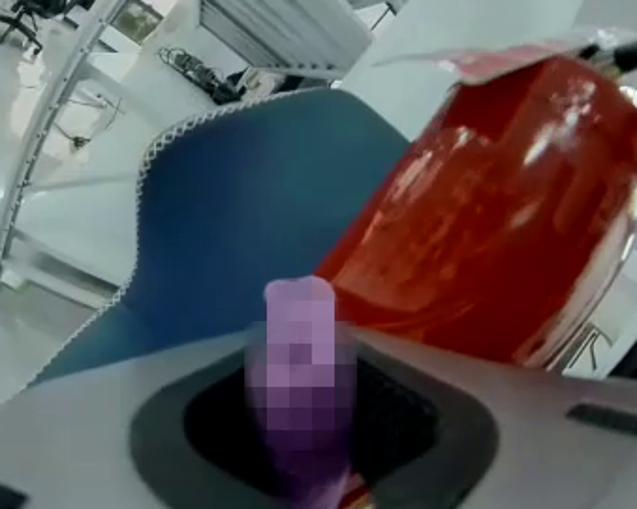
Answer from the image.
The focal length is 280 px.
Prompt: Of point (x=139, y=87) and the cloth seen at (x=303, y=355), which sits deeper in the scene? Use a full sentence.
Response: Comparing the cloth seen at (x=303, y=355) and point (x=139, y=87), the more distant object is point (x=139, y=87).

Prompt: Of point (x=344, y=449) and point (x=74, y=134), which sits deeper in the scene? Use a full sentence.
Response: Comparing point (x=74, y=134) and point (x=344, y=449), the more distant object is point (x=74, y=134).

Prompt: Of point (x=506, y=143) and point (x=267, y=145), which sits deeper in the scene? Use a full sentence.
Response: Comparing point (x=267, y=145) and point (x=506, y=143), the more distant object is point (x=267, y=145).

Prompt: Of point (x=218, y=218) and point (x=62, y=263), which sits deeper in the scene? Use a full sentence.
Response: Comparing point (x=62, y=263) and point (x=218, y=218), the more distant object is point (x=62, y=263).

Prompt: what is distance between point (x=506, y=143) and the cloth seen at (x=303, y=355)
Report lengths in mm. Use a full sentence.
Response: The distance of point (x=506, y=143) from the cloth seen at (x=303, y=355) is about 109 millimetres.

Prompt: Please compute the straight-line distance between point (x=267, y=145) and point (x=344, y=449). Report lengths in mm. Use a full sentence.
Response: The vector from point (x=267, y=145) to point (x=344, y=449) has a length of 255 millimetres.

